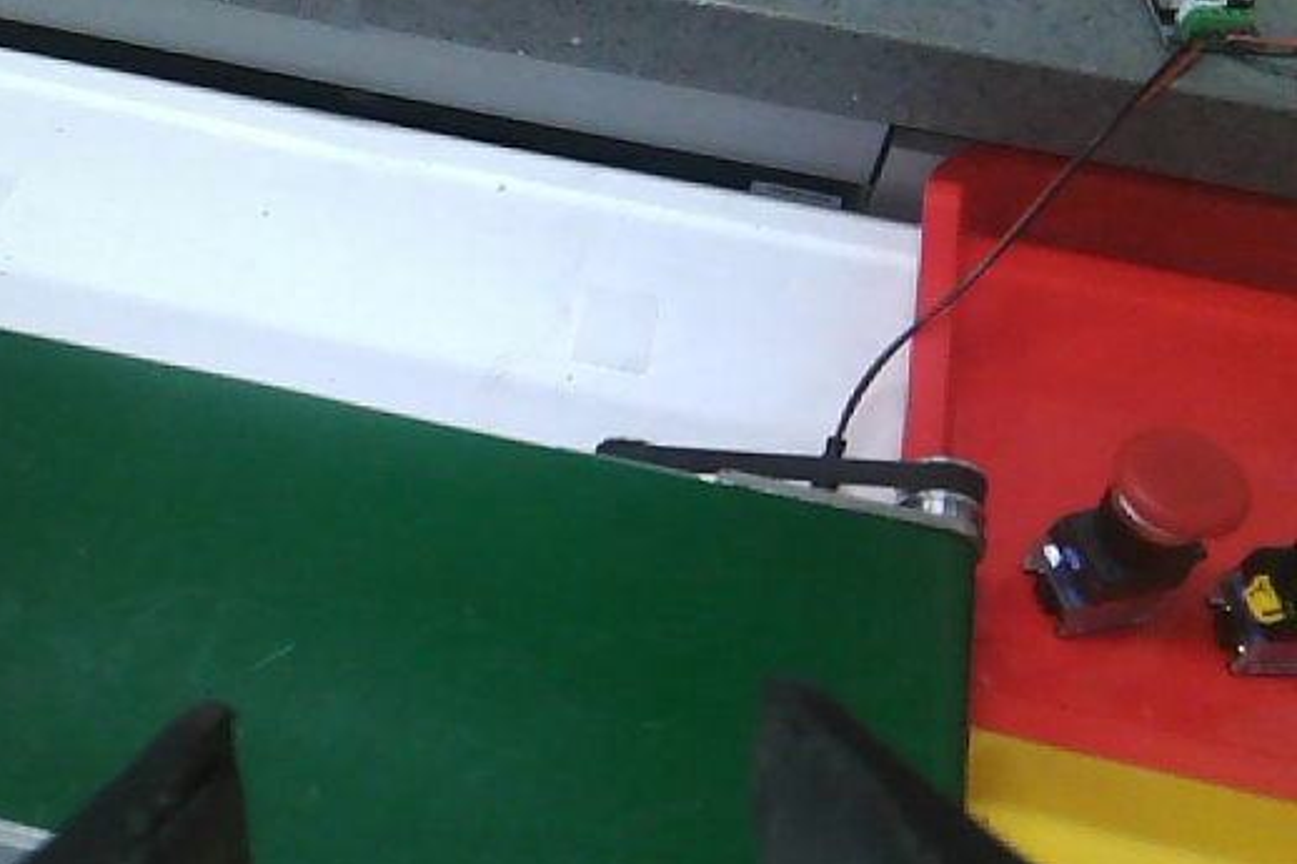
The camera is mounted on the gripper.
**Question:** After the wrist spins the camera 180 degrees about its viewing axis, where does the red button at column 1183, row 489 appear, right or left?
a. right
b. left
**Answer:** b

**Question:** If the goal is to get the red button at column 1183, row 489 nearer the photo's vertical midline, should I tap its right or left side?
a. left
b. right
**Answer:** b

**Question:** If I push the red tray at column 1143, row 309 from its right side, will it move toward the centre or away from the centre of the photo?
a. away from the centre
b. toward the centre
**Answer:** b

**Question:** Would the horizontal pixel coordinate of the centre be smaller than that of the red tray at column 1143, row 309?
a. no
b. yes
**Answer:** b

